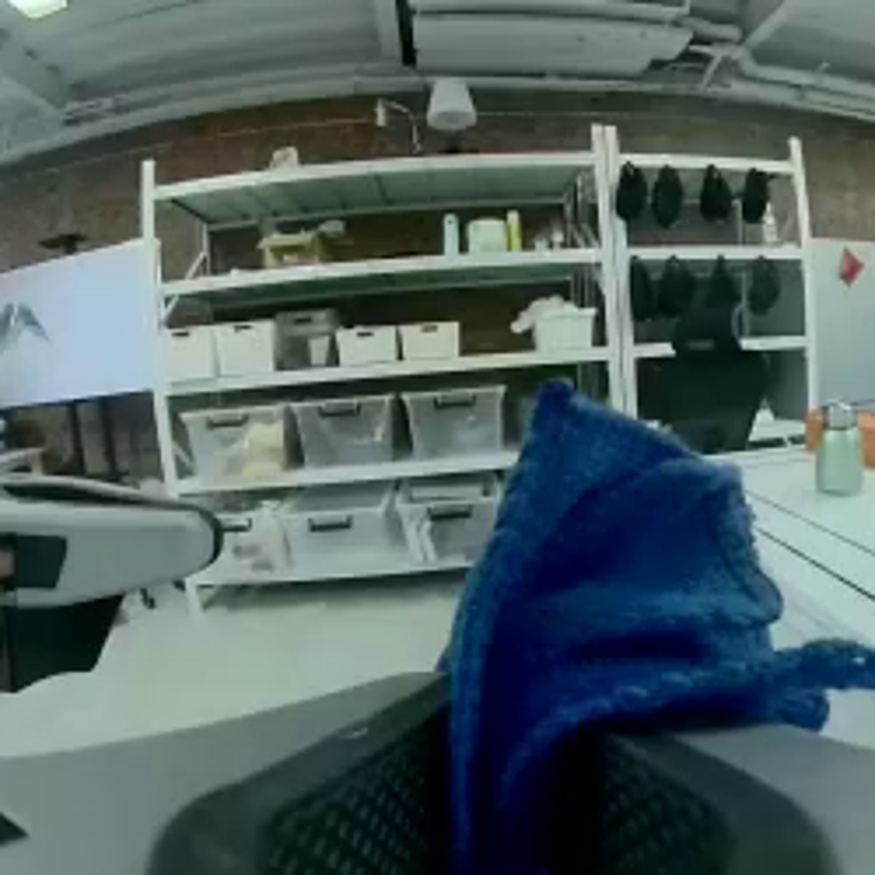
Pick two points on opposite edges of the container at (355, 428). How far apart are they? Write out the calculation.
Actual size ≈ 41.0 cm
Opposite edges: (298, 436), (392, 427)
Apparent size = √((392 - 298)² + (436 - 427)²) = 94 px
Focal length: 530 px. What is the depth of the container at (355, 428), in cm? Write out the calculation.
Distance from the camera = focal length · actual size / apparent size = 530 · 41.0 / 94 = 231.2 cm
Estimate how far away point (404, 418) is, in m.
2.306
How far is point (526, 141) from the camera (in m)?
2.794
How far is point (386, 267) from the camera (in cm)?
212.0
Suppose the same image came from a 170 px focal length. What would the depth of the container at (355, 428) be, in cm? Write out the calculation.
Distance from the camera = focal length · actual size / apparent size = 170 · 41.0 / 94 = 74.1 cm
